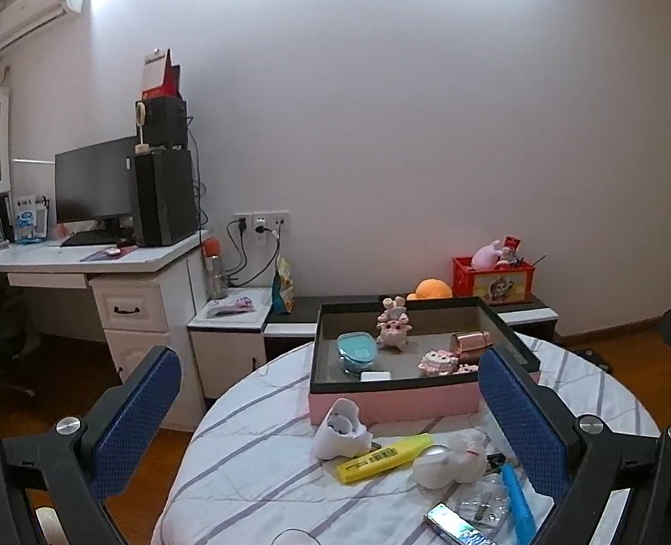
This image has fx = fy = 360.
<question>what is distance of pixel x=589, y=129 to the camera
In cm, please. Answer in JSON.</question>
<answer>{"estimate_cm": 138.8}</answer>
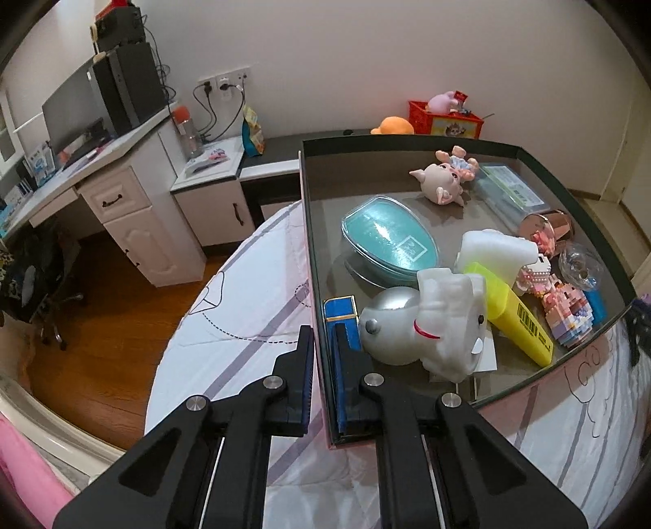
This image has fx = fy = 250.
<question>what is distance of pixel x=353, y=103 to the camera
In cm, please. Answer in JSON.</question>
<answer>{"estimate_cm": 98.8}</answer>
